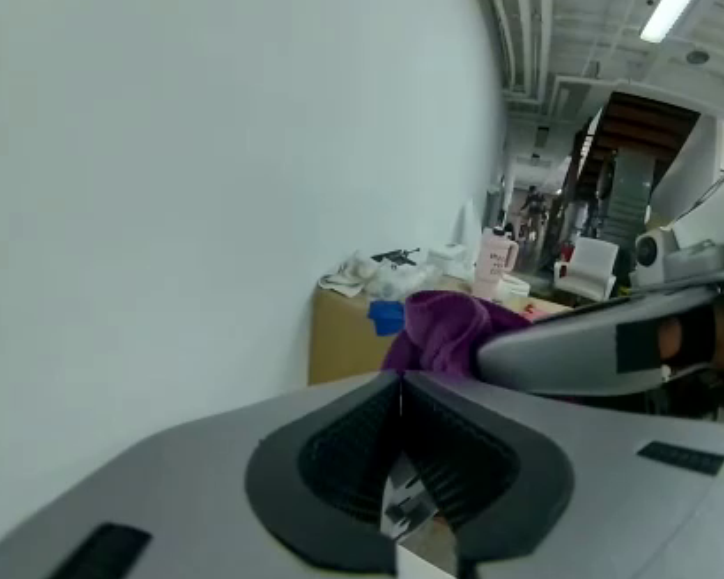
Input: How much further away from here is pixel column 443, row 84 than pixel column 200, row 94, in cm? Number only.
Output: 69.8
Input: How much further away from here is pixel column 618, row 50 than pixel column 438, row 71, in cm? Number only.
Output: 25.4
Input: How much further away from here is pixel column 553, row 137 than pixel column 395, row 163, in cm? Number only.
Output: 220.4
